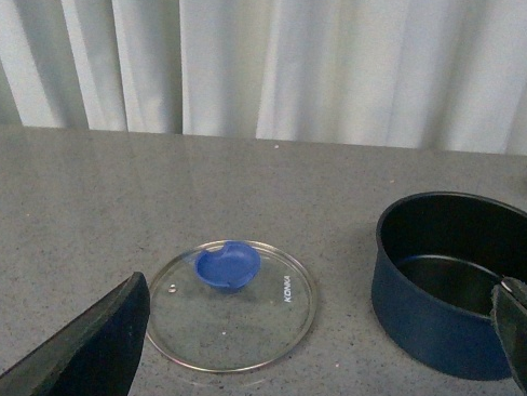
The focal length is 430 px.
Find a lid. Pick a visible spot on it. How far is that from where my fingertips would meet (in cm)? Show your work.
Where the fingertips would meet: pixel (315, 291), depth ≈ 10.2 cm
Lid: pixel (227, 315), depth ≈ 40.3 cm
Forward = object depth − fingertip depth = 40.3 − 10.2 = 30.1 cm
Right of the fingertips ≈ -5.6 cm
Down from the fingertips ≈ 8.7 cm
Total distance = √(forward² + right² + down²) = √(30.1² + (-5.6)² + 8.7²) = 31.8 cm
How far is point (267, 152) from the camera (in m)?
0.708
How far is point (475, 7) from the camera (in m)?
0.606
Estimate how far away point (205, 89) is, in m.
0.690
